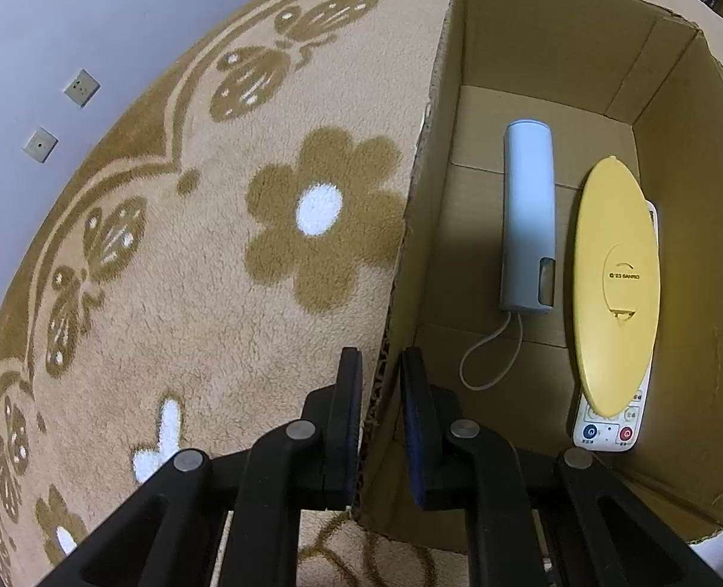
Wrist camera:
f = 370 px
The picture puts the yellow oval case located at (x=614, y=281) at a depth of 15.6 cm.
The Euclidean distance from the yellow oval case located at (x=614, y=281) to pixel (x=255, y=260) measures 20.9 cm.
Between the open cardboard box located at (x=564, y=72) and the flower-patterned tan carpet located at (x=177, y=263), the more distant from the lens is the flower-patterned tan carpet.
